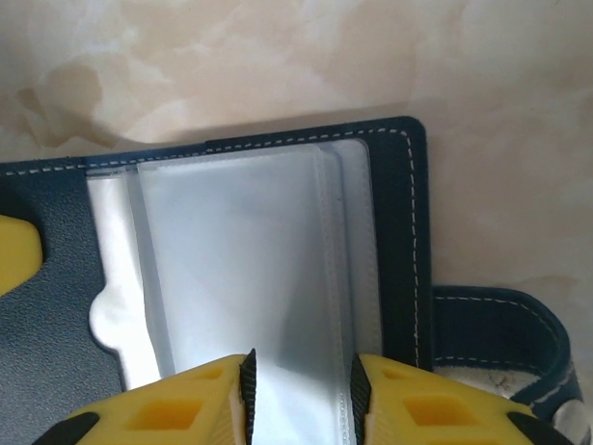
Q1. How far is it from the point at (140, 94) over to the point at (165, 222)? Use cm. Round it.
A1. 4

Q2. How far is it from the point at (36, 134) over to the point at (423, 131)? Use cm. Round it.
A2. 13

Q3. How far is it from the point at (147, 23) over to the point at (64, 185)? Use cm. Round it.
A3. 6

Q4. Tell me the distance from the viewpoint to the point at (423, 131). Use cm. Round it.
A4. 9

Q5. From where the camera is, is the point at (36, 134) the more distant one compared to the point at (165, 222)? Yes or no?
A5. Yes.

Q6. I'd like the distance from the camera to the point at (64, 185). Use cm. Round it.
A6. 12

